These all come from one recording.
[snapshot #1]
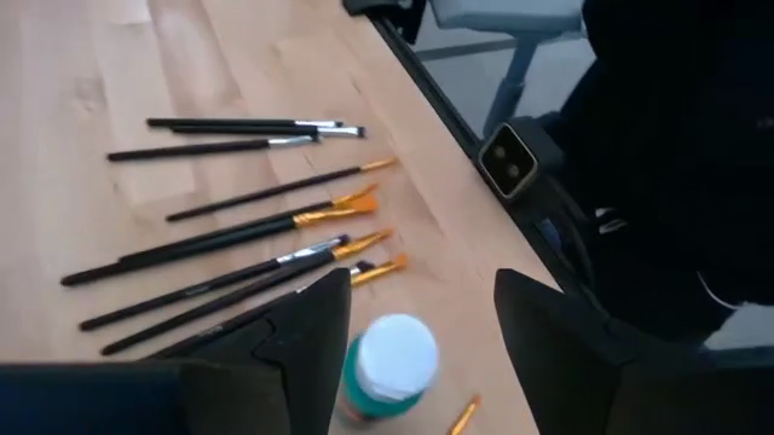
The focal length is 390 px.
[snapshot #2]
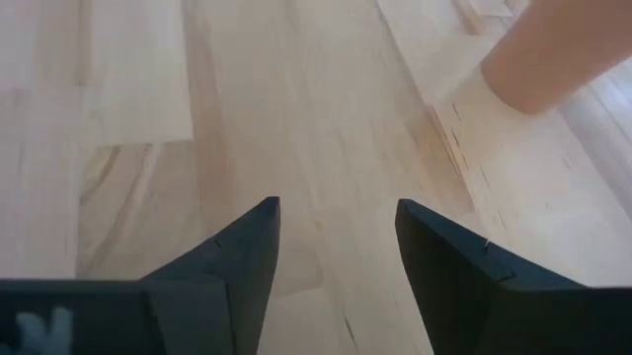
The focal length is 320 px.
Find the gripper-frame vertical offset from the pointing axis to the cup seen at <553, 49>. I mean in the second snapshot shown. up by 2.4 inches
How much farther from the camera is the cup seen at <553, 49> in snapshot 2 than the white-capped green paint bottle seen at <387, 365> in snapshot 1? 2.4 inches
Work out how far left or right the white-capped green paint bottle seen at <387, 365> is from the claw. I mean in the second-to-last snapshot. left by 0.4 inches
